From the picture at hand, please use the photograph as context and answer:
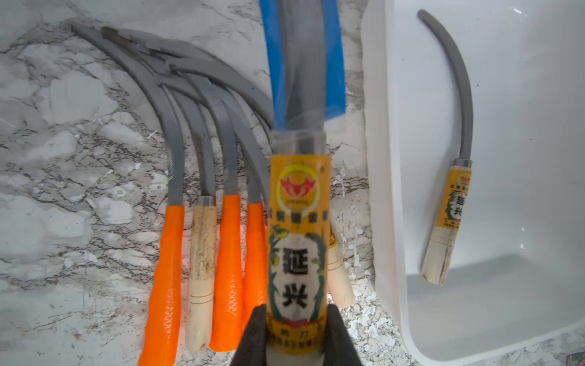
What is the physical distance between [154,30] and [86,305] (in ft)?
0.81

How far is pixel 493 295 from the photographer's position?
0.888 ft

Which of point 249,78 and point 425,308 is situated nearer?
point 249,78

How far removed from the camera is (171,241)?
203 mm

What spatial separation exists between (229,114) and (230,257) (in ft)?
0.43

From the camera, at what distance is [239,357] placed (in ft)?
0.20

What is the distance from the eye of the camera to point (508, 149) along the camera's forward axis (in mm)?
285

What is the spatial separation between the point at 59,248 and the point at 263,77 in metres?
0.24

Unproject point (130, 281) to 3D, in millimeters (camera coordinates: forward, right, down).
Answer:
(207, -157, 89)

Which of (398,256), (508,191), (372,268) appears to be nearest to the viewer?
(398,256)

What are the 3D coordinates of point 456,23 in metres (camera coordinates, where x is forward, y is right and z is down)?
(0.261, 0.185, -0.168)

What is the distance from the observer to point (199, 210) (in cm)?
20.1

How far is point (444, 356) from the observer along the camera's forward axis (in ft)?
0.68

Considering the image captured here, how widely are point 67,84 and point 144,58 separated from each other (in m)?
0.07

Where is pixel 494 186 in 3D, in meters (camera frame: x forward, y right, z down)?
(0.286, 0.254, 0.005)

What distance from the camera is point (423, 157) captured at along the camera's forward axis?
26.3cm

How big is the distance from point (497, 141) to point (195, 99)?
13.90 inches

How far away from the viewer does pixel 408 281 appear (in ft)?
0.89

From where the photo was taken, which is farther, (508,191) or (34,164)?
(508,191)

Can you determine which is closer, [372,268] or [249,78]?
[249,78]

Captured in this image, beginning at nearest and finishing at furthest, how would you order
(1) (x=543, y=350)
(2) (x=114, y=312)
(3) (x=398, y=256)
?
(3) (x=398, y=256) → (2) (x=114, y=312) → (1) (x=543, y=350)

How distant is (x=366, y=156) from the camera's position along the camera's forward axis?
0.823ft

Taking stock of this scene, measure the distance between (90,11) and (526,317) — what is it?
511 millimetres
